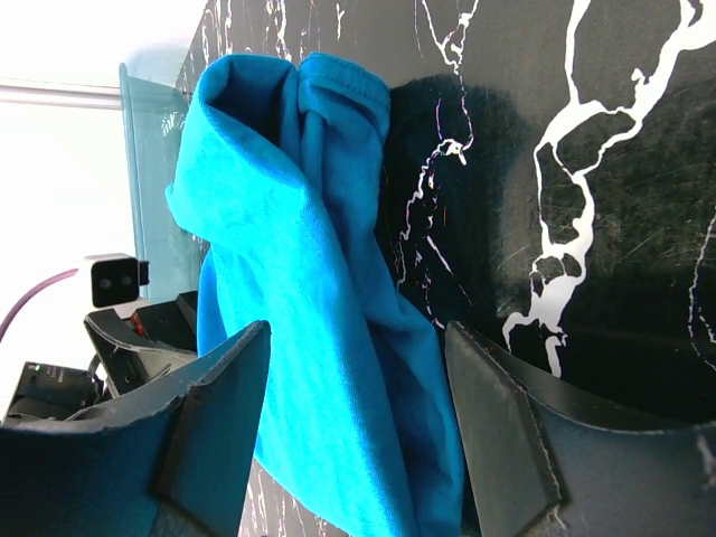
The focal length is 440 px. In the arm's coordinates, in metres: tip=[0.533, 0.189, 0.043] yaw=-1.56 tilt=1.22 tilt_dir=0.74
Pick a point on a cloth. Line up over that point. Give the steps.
Cloth: at (274, 185)
Going straight down, the gripper lands at: (357, 330)
Gap right in the image ~ -0.015 m
Gap up in the image ~ 0.049 m
Image right, in the arm's axes = (cos(yaw), sin(yaw)) = (cos(-1.56), sin(-1.56)) = (0.011, -1.000)
Image up, in the arm's axes = (-sin(yaw), cos(yaw)) = (1.000, 0.011)
Move = gap right * image right + gap up * image up = -0.015 * (0.011, -1.000) + 0.049 * (1.000, 0.011) = (0.049, 0.016) m
Goal = tip + move = (0.533, 0.189) + (0.049, 0.016) = (0.582, 0.205) m
Length of the move = sqrt(0.049**2 + 0.016**2) = 0.052 m
Lined up to begin with (within 0.02 m)? 0.052 >= 0.02, so no
